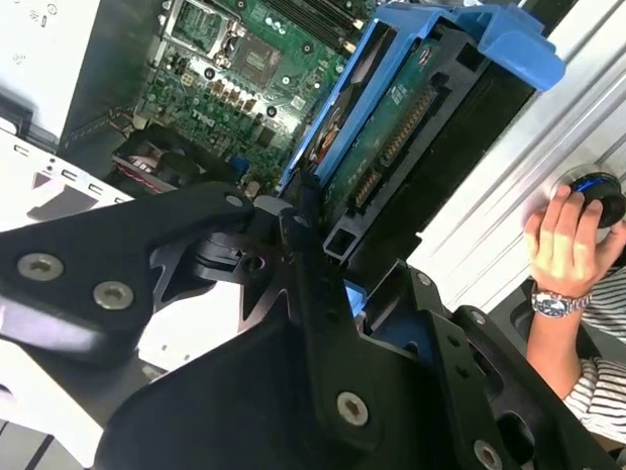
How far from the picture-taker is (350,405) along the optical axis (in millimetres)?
66

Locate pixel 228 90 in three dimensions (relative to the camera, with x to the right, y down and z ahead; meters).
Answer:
(-0.089, -0.153, 0.424)

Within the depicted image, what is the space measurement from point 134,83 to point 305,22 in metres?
0.182

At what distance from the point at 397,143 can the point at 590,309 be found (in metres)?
0.909

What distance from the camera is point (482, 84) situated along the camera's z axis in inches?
4.07

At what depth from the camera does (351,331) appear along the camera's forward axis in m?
0.080

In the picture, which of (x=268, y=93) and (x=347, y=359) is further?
(x=268, y=93)

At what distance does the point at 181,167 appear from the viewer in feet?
1.200

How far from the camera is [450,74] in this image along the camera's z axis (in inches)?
4.07

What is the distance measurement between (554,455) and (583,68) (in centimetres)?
46.5

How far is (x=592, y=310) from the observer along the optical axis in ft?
2.666

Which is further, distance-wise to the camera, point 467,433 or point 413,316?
point 413,316

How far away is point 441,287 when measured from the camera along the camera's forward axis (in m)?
0.571

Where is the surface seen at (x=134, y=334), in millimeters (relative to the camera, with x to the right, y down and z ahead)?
(-29, 16, 65)

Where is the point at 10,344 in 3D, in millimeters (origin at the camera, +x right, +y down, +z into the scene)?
(-47, 17, 61)

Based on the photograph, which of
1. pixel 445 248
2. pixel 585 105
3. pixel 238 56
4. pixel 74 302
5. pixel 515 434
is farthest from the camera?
pixel 445 248

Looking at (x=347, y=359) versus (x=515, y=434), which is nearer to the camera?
(x=347, y=359)

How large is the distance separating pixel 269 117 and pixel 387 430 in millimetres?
408

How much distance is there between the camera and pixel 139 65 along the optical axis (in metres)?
0.394

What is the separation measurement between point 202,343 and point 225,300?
0.103 metres

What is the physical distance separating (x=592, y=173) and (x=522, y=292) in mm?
248

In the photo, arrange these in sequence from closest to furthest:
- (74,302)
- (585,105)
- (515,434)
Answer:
(74,302) → (515,434) → (585,105)

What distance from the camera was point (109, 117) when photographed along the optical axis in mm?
376
